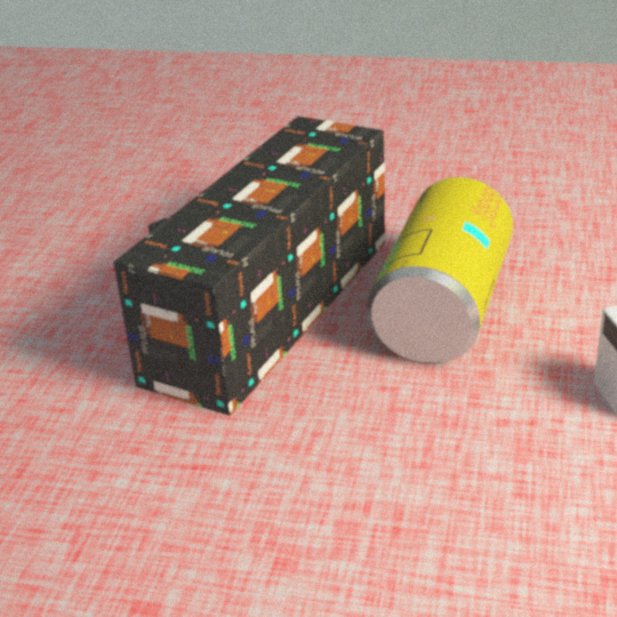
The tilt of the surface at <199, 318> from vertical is 0°.
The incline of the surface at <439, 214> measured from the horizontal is 9°.
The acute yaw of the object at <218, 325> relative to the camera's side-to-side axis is 62°.
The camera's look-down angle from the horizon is 34°.
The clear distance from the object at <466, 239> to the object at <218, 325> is 2.6 cm.
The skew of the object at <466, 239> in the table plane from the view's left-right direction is 72°.
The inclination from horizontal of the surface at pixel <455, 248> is 22°.
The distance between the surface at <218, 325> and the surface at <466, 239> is 16.0 cm.
